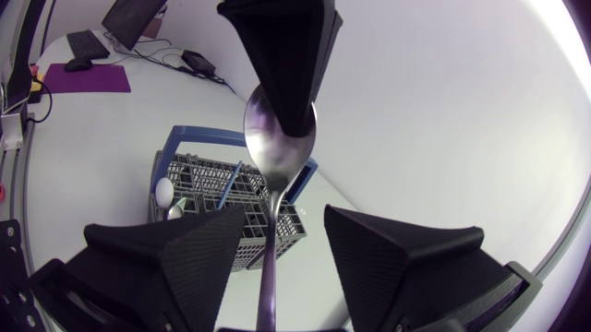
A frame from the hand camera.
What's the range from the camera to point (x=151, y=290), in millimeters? about 35 millimeters
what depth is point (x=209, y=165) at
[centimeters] about 31.7 centimeters
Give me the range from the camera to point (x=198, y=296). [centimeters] about 5.9 centimeters
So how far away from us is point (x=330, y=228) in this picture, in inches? about 4.4 inches
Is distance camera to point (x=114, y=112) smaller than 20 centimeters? no
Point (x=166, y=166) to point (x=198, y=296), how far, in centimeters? about 17.3 centimeters
